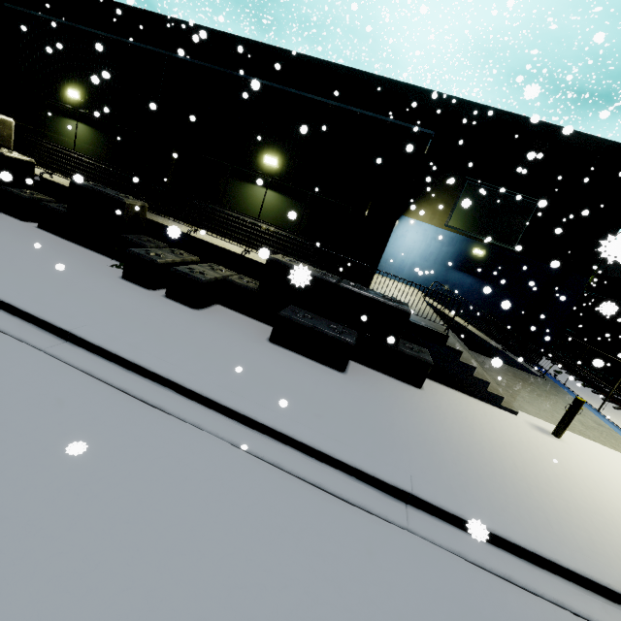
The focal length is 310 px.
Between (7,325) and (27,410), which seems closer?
(27,410)

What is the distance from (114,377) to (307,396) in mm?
3190

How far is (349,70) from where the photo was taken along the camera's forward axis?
15.7 meters

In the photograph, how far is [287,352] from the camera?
7.35m

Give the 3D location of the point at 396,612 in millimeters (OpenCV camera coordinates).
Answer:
(866, 3048, 3131)

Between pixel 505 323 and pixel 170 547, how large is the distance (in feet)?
61.9

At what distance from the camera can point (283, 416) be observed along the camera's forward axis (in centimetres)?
498

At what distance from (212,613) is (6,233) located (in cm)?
1050

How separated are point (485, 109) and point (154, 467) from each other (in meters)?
18.8

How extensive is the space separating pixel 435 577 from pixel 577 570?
6.98ft

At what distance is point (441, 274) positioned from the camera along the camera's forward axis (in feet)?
57.6

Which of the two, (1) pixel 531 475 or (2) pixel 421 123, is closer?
(1) pixel 531 475

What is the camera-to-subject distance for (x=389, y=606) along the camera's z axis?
3.16 metres

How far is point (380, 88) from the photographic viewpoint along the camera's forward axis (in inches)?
612

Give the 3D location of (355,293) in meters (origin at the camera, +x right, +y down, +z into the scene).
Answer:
(1.14, -0.43, 7.85)

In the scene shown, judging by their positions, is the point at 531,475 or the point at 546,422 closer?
the point at 531,475

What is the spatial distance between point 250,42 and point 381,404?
1957 centimetres

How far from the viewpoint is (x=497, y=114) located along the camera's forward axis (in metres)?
14.7

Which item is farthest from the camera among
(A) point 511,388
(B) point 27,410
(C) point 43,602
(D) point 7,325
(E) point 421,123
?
(E) point 421,123

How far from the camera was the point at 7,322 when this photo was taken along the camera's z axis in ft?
17.1

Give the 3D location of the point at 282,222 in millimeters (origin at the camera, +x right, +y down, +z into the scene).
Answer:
(-960, -3049, 10781)

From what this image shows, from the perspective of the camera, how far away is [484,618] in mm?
3371

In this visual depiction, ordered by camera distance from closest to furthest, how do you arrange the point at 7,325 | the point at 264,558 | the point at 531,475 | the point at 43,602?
the point at 43,602
the point at 264,558
the point at 7,325
the point at 531,475
